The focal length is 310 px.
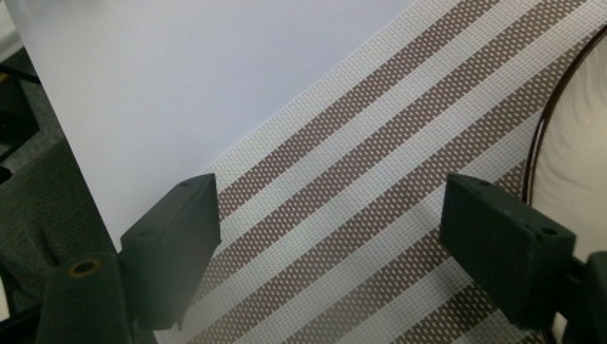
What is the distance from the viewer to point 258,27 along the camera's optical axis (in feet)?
0.530

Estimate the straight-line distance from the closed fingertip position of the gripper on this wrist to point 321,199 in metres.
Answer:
0.022

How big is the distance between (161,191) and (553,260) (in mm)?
151

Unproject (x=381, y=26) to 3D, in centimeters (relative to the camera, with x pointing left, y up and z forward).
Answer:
(-3.7, 6.8, 14.5)

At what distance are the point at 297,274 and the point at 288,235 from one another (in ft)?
0.054

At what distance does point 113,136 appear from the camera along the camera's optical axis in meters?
0.168

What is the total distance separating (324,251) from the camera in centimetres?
12.9

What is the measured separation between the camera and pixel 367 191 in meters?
0.130

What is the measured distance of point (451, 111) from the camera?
12.9 centimetres

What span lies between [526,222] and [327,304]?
0.270 ft

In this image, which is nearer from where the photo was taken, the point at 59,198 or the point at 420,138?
the point at 420,138

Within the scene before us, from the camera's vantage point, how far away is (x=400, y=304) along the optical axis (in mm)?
118

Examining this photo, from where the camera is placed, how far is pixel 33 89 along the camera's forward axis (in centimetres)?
118.5

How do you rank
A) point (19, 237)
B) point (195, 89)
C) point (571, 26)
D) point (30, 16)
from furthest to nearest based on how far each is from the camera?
point (19, 237) → point (30, 16) → point (195, 89) → point (571, 26)

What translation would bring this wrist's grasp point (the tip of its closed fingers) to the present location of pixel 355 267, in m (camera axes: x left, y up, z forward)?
(-0.012, -0.032, 0.013)

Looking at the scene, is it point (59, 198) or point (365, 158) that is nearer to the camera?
point (365, 158)

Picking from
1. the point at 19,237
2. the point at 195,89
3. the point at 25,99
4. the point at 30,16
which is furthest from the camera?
the point at 25,99

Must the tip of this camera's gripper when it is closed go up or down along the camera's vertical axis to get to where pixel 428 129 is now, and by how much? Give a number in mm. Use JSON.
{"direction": "up", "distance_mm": 24}

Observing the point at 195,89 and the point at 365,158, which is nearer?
the point at 365,158

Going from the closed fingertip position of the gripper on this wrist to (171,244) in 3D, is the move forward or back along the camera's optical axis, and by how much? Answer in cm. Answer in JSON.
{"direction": "back", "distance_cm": 4.6}

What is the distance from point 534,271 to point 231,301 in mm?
112

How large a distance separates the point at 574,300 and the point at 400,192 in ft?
0.232

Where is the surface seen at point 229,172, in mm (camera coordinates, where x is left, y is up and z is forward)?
(34, -1, 146)

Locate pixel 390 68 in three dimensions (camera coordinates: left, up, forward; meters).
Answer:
(-0.039, 0.047, 0.140)

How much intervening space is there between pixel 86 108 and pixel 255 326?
0.502 ft

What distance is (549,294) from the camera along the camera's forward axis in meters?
0.062

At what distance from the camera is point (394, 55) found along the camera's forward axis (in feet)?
0.461
